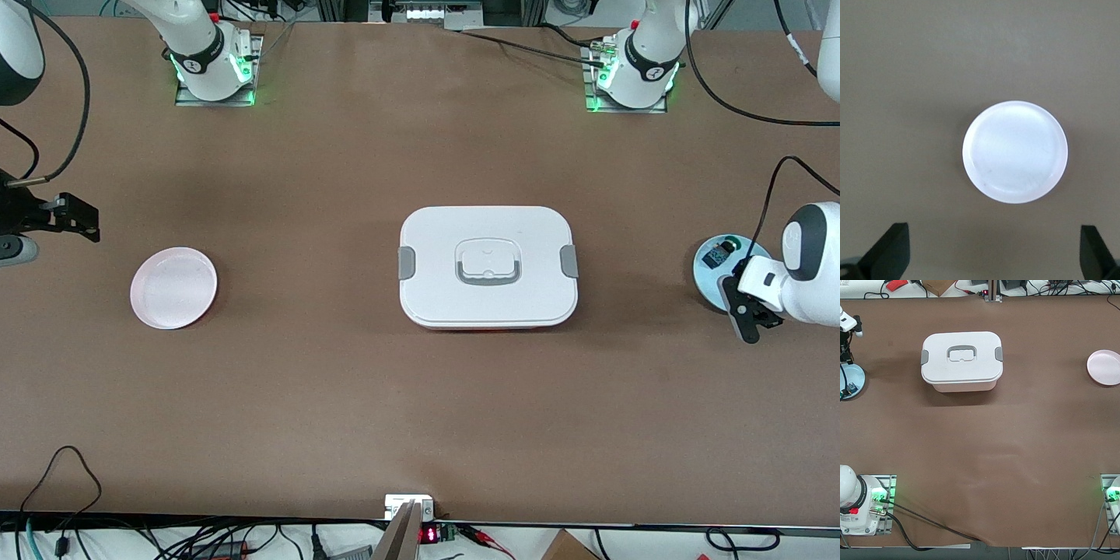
How far must the arm move sideways so the gripper is aligned with the pink plate @ 1015,151 in centimeters? 1.1cm to the right or so.
How far is it, along the gripper's heading, from the fingertips to the pink plate @ 1015,151 in centimeters? About 36.3cm.
